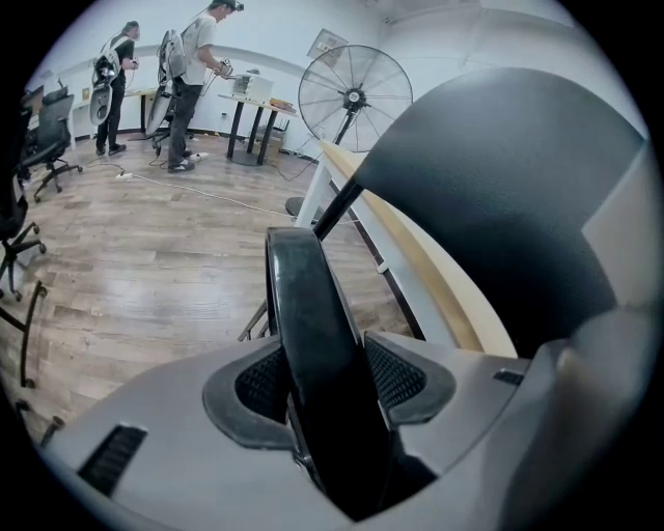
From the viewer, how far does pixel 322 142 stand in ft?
1.514

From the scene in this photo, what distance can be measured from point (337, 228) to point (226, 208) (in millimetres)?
1054

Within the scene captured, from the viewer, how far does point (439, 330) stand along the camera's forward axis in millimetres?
180

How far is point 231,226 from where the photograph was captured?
1014 millimetres

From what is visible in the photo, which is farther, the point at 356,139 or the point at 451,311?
the point at 356,139

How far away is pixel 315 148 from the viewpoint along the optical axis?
2671 millimetres

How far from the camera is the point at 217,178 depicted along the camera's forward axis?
1.264 metres

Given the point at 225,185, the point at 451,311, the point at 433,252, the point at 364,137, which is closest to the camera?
the point at 451,311

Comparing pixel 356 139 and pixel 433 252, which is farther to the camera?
pixel 356 139

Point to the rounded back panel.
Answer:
(497, 197)

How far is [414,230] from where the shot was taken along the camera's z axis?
23.0 centimetres

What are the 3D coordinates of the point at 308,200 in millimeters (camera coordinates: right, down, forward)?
(-90, -254, 614)

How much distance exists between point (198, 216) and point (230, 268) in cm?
53.9

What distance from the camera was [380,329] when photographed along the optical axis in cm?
104.3

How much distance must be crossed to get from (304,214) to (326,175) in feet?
0.627

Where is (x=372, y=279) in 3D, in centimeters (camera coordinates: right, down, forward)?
(37.7, 15.2, 136.1)

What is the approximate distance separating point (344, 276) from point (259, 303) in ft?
2.180

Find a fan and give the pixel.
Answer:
(356,98)

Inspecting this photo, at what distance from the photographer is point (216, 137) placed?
1.907 m
